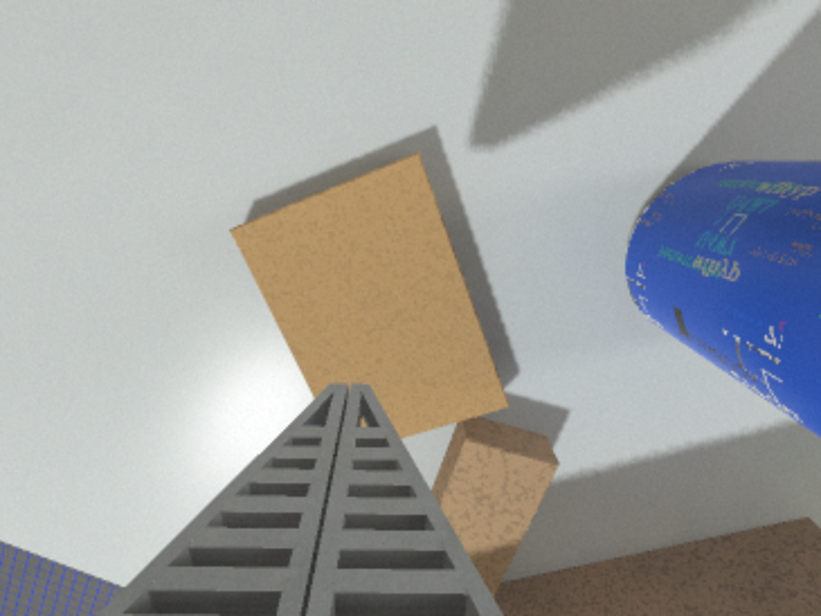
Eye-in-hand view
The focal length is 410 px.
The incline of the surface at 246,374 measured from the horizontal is 0 degrees.
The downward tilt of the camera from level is 70 degrees.
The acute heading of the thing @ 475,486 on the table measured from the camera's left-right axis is 74 degrees.
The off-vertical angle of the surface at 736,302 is 0 degrees.
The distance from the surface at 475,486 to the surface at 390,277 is 0.11 metres.
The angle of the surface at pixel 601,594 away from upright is 0 degrees.
